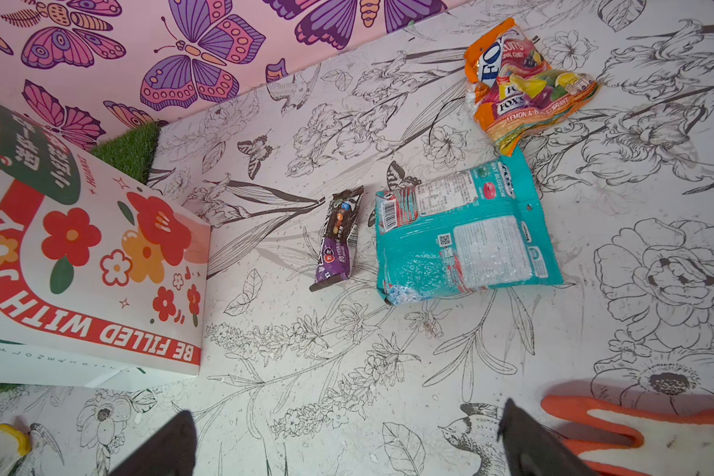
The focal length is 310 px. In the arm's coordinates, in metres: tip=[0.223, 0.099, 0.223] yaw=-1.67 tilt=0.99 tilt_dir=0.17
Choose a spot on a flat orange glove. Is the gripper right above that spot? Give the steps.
Flat orange glove: pixel (695, 451)
Spot straight below the gripper: (442, 425)
Offset right in the image ≈ 0.159 m
Offset up in the image ≈ -0.012 m
Image right, in the arm's axes = (cos(yaw), sin(yaw)) = (cos(-1.67), sin(-1.67)) = (-0.099, -0.995)
Image up, in the arm's axes = (-sin(yaw), cos(yaw)) = (0.995, -0.099)
Move = offset right * image right + offset up * image up = 0.159 * (-0.099, -0.995) + (-0.012) * (0.995, -0.099) = (-0.028, -0.157) m
Goal = tip + move = (0.223, 0.099) + (-0.028, -0.157) = (0.195, -0.058) m
Length of the move = sqrt((-0.028)^2 + (-0.157)^2) = 0.159 m
Lined up (within 0.02 m)? 0.159 >= 0.02, so no
